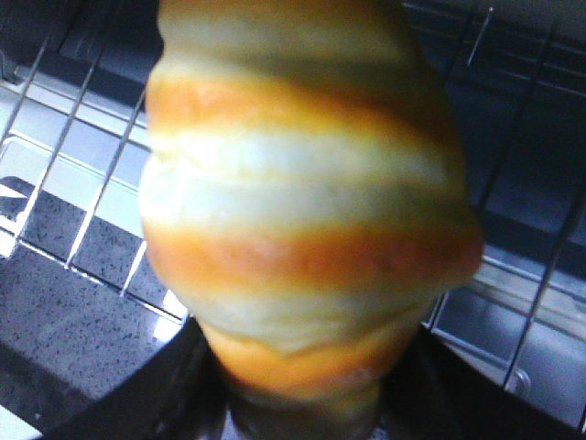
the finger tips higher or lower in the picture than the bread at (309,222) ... lower
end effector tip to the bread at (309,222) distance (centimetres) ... 6.1
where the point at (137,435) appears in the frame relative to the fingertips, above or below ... below
